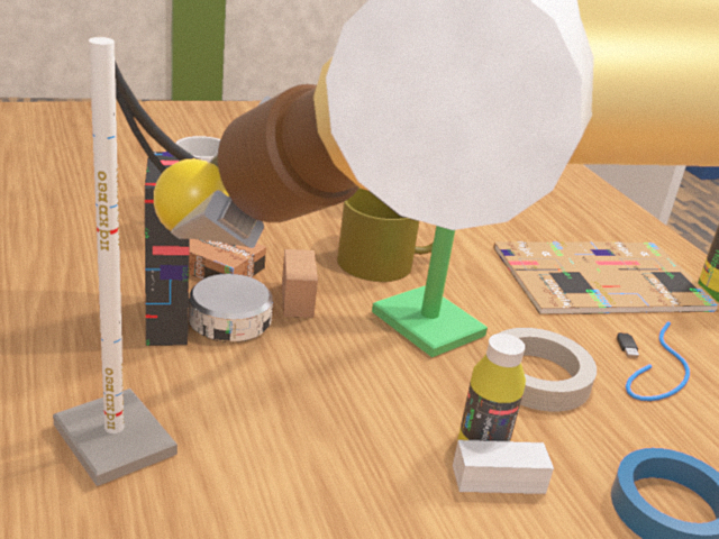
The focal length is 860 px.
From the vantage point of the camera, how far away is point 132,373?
2.625 feet

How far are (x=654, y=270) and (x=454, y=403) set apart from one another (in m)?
0.41

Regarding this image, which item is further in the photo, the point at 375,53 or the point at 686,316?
the point at 686,316

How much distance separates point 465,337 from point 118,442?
1.230 feet

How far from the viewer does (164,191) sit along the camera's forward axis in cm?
54.4

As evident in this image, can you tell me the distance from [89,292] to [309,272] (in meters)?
0.24

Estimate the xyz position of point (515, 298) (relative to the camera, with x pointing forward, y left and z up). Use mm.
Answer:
(1005, -183, -34)

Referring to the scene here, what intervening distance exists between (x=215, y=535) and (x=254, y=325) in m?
0.26

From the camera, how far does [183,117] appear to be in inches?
54.87

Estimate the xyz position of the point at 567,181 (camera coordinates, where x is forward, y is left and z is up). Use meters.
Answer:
(1.344, -0.327, 0.139)

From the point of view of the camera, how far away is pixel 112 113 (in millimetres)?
574

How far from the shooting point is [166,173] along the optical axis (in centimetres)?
55.0

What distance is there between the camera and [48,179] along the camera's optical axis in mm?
1138

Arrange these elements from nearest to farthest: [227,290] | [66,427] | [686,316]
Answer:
[66,427]
[227,290]
[686,316]

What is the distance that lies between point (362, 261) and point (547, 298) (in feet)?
0.72

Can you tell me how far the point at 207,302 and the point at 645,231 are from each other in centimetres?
66.6

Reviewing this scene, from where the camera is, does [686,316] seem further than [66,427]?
Yes

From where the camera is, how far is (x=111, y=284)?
635mm

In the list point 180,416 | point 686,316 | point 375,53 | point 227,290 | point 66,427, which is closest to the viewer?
point 375,53

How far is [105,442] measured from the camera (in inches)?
27.32

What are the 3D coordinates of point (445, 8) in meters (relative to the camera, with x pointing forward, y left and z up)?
(0.301, -0.030, 0.092)

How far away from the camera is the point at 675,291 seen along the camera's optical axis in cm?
104.5

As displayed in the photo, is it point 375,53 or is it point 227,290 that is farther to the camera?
point 227,290
